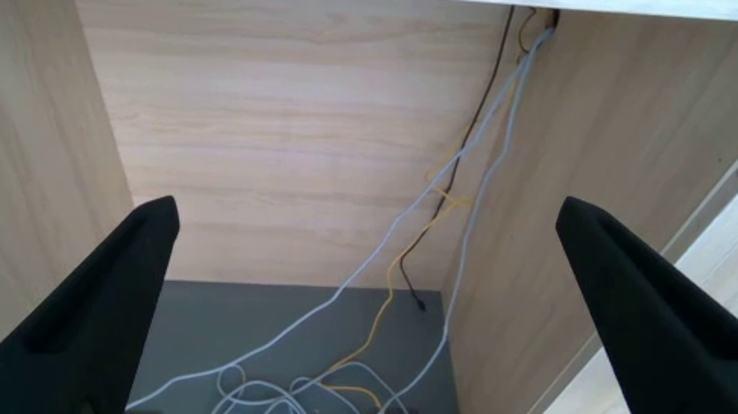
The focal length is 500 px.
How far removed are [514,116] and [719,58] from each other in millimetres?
460

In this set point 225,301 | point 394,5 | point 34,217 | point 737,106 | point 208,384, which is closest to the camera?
point 737,106

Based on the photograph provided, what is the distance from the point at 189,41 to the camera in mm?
893

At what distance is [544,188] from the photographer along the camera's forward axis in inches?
33.47

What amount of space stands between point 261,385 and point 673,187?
918 millimetres

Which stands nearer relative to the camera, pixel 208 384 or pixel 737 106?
pixel 737 106

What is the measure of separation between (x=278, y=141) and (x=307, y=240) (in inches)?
11.54

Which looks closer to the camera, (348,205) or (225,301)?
(348,205)

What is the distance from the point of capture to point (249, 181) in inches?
43.70

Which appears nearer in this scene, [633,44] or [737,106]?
[737,106]

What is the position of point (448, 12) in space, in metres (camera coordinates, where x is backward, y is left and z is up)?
(-0.887, -0.130, 0.317)

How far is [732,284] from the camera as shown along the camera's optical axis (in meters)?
0.563

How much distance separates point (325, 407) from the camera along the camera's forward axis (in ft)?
3.733

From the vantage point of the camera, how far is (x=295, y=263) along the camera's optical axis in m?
1.299

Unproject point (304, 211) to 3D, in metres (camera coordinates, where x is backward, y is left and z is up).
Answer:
(-1.176, 0.148, -0.018)

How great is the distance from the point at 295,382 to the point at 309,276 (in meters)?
0.280

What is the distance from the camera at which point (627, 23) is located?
0.671 metres

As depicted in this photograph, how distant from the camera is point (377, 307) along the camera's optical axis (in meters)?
1.320

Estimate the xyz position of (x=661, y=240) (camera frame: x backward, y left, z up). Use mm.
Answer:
(-574, -310, -38)

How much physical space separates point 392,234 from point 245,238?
0.353 meters

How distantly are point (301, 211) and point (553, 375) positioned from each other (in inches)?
24.81

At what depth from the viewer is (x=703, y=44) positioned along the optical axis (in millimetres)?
544

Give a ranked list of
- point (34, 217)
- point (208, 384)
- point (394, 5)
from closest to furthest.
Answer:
point (34, 217)
point (394, 5)
point (208, 384)
